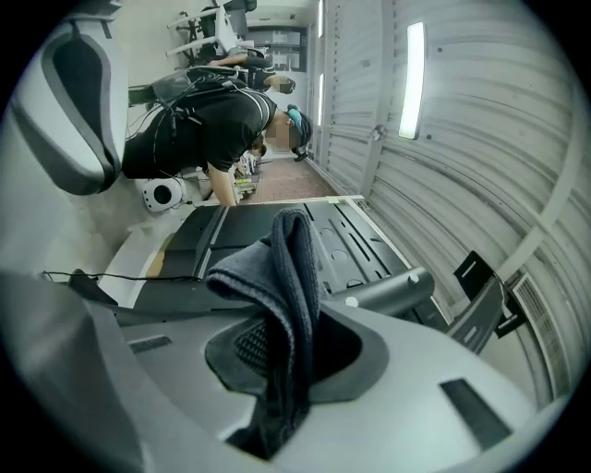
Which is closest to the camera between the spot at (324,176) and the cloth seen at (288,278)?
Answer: The cloth seen at (288,278) is closest.
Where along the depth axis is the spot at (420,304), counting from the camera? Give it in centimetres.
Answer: Depth: 13.3 cm.
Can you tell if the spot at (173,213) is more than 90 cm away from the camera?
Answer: yes
